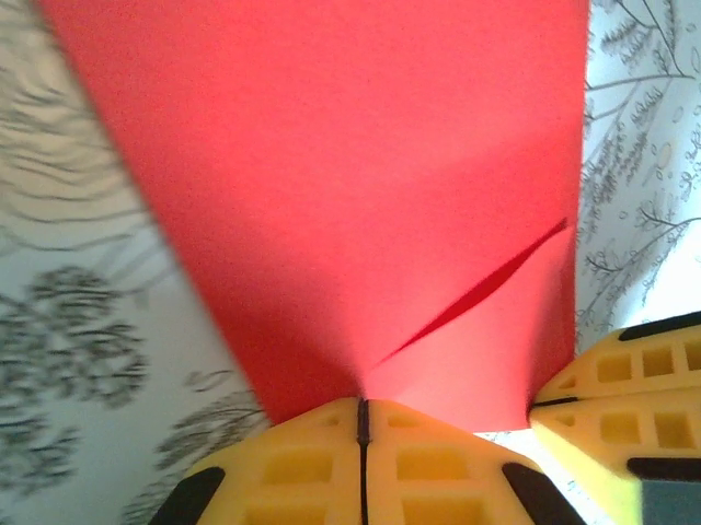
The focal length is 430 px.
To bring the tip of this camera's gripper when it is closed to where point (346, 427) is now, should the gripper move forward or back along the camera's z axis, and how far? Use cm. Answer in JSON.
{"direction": "back", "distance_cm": 1.8}

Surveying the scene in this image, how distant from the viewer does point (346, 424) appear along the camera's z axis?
77mm

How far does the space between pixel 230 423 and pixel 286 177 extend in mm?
45

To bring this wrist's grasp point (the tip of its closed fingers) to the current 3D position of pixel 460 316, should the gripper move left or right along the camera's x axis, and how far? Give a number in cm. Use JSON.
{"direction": "right", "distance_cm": 2.4}

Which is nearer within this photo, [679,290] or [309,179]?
[309,179]

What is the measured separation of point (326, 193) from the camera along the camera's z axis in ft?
0.245

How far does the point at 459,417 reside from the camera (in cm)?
11.7

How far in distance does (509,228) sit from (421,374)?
0.137 ft

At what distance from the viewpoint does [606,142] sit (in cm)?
12.3

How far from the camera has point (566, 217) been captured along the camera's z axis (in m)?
0.118

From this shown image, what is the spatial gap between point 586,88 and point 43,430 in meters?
0.135

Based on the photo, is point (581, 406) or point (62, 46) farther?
point (581, 406)

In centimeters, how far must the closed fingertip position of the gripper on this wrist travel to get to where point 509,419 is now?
6.3

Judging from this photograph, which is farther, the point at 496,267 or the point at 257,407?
the point at 496,267

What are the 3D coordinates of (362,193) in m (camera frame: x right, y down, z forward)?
(0.001, -0.013, 0.079)

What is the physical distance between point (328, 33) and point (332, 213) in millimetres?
29

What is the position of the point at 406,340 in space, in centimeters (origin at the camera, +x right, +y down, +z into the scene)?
(1.2, 1.7, 9.6)

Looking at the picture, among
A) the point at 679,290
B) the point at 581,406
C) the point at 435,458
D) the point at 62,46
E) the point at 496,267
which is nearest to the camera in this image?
the point at 62,46

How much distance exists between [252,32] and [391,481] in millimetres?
66

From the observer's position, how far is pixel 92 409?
6.3 cm

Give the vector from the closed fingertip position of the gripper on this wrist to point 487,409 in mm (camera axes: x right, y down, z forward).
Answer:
(37, 8, 30)

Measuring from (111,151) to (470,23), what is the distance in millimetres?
67

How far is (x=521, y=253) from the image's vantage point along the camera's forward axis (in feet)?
0.360

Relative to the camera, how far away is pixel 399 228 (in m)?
0.086

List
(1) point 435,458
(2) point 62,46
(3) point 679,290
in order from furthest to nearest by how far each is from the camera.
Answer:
(3) point 679,290
(1) point 435,458
(2) point 62,46

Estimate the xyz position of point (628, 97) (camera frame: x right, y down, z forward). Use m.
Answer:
(0.080, -0.048, 0.123)

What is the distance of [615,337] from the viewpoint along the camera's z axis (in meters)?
0.137
